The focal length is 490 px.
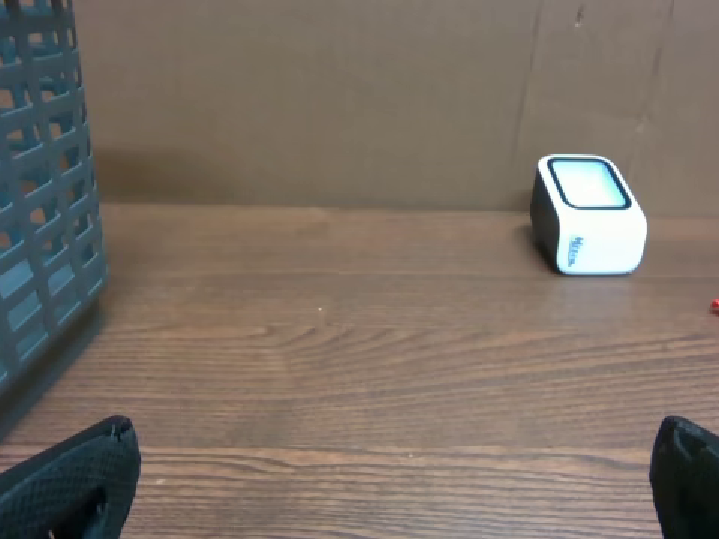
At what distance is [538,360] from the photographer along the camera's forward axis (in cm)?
36.6

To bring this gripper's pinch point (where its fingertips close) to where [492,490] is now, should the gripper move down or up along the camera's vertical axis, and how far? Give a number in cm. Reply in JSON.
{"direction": "down", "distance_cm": 9.2}

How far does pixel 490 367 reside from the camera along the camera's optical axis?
0.360 metres

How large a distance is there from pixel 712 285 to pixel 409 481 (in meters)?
0.388

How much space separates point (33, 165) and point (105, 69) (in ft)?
1.181

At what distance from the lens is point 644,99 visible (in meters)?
0.548

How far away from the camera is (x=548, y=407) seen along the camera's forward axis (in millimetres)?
325

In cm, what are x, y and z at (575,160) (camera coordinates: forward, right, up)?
(51.6, 23.6, 11.8)

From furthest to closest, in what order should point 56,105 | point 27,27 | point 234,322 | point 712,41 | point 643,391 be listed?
point 712,41 → point 234,322 → point 643,391 → point 56,105 → point 27,27

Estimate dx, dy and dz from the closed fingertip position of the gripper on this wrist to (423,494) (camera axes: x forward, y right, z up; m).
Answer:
(0.174, 0.031, -0.092)

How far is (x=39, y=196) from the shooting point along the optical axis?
0.980 feet

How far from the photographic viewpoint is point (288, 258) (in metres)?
0.508

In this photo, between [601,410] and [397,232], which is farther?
[397,232]

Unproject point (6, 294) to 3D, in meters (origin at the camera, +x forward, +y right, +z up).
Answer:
(0.282, -0.197, -0.014)

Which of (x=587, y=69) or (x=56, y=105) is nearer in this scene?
(x=56, y=105)

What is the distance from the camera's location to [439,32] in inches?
20.92

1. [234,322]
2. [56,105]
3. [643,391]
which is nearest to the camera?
[56,105]

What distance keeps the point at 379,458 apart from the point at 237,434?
0.298 feet

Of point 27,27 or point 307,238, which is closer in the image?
point 27,27

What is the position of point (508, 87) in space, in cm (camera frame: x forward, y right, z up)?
(55.3, 17.3, 21.1)

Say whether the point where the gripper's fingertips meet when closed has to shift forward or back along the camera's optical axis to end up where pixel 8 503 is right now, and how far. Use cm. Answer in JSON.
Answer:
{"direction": "back", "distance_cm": 3.0}

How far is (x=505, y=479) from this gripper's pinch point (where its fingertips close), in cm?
21.7

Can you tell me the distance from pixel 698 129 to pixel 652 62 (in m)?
0.107

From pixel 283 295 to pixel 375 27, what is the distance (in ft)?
1.034

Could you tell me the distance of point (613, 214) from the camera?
457mm

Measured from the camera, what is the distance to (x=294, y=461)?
0.291 metres

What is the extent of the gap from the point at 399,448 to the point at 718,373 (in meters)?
0.256
